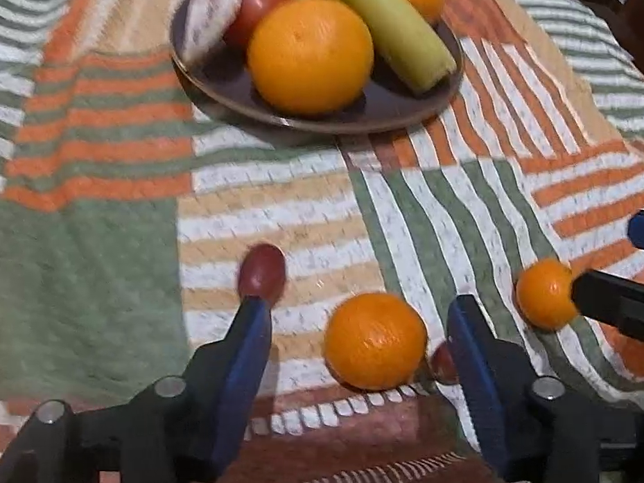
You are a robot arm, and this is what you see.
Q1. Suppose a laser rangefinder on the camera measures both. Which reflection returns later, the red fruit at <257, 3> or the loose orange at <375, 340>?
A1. The red fruit

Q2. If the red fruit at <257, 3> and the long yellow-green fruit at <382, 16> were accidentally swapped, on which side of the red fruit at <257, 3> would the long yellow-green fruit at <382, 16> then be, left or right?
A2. Left

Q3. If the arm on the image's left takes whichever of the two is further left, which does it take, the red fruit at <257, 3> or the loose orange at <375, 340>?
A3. The red fruit

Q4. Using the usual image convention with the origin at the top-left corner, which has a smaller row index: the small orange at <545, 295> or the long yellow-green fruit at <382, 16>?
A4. The long yellow-green fruit

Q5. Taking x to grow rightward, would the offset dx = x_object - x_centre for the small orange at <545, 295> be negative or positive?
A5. Positive

